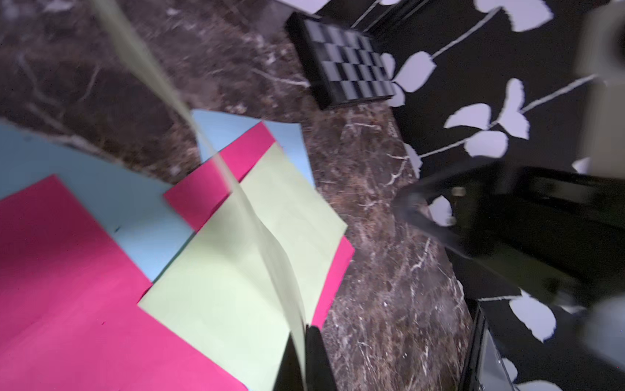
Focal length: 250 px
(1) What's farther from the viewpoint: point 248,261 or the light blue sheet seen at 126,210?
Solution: The farther one is point 248,261.
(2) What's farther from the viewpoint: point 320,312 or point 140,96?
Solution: The farther one is point 320,312.
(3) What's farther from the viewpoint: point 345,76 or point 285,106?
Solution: The farther one is point 345,76.
